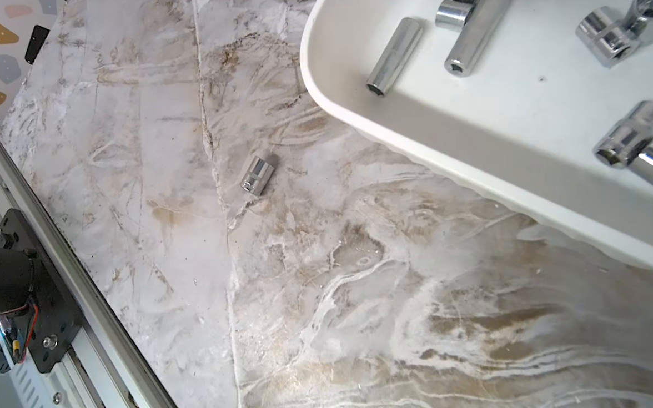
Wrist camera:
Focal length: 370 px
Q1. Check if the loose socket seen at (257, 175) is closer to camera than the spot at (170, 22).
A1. Yes

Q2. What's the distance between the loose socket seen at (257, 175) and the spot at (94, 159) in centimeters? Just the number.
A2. 23.5

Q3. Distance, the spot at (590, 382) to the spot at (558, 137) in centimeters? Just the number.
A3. 12.3

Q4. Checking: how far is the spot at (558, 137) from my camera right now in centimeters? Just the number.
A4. 23.0

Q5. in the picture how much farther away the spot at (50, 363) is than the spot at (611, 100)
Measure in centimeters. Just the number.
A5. 11.2

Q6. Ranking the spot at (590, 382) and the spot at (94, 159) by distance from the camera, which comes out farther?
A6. spot at (94, 159)

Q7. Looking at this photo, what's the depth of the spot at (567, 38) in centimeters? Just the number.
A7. 24.3

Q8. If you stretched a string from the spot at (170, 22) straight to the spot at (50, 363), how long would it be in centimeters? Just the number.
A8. 35.0

